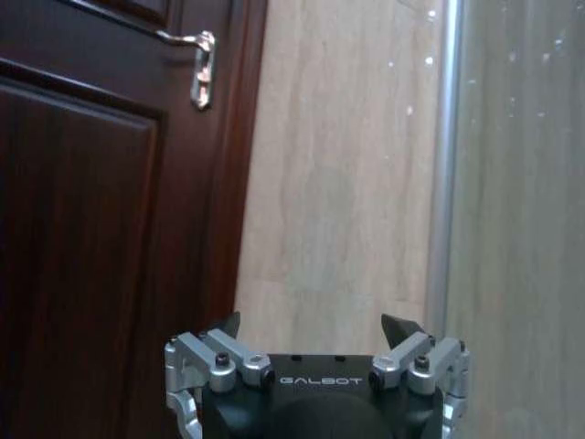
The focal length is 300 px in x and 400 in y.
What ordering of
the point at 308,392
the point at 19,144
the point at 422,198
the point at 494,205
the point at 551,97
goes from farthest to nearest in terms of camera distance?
the point at 551,97 > the point at 494,205 > the point at 422,198 > the point at 19,144 > the point at 308,392

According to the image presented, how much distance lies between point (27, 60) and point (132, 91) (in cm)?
19.2

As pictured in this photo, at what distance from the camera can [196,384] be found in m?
0.16

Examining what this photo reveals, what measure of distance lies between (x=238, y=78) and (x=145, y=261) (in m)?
0.37

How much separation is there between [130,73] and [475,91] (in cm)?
93.9

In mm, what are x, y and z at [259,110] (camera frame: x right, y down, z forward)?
(-84, -188, 664)

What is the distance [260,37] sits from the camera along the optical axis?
0.66 meters

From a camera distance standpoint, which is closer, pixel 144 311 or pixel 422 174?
pixel 144 311

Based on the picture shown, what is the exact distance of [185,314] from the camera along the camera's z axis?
26.98 inches

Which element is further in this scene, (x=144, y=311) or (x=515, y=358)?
(x=515, y=358)

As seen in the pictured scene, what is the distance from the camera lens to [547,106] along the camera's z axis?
1.00 meters

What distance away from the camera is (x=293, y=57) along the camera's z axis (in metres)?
0.70

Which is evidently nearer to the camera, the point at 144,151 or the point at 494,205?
the point at 144,151

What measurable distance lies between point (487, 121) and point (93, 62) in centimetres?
105.4

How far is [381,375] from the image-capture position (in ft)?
0.41

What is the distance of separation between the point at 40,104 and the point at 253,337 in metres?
0.57

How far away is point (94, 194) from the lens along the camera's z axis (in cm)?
63.9

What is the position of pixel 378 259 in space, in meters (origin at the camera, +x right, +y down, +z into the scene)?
(0.205, 0.068, 0.741)

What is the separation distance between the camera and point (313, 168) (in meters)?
0.70

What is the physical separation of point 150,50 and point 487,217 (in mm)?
964

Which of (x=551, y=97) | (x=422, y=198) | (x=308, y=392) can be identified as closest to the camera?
(x=308, y=392)

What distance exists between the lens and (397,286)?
75.3cm

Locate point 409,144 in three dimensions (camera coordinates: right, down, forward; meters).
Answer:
(0.303, -0.158, 0.797)
